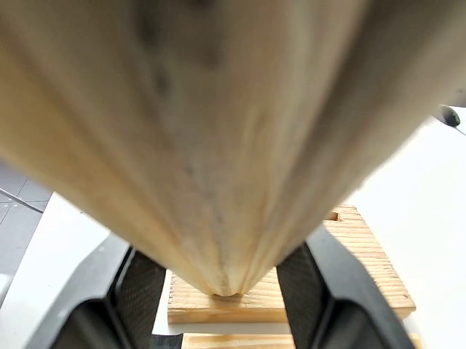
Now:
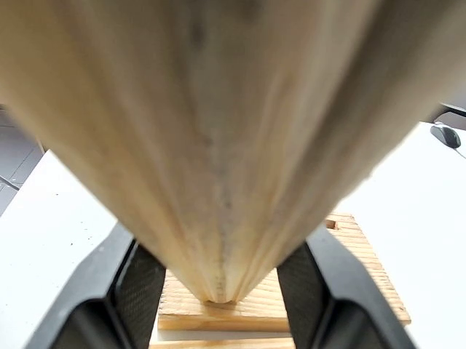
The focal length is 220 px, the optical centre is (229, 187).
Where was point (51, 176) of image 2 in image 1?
hidden
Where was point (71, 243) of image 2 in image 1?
hidden
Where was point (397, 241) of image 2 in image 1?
[404, 232]
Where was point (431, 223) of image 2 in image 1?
[432, 212]
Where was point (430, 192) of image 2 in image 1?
[428, 182]
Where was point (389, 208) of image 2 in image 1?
[392, 201]
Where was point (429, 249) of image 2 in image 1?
[434, 236]
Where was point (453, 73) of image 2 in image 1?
out of view
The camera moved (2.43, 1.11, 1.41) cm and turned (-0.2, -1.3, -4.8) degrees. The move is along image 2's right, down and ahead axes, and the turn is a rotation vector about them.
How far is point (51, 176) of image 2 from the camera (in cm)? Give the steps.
Same point in image 1: hidden, so can't triangulate
Depth ≈ 25.7 cm
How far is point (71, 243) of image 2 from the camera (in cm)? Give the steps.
Same point in image 1: hidden, so can't triangulate
Depth ≈ 20.6 cm
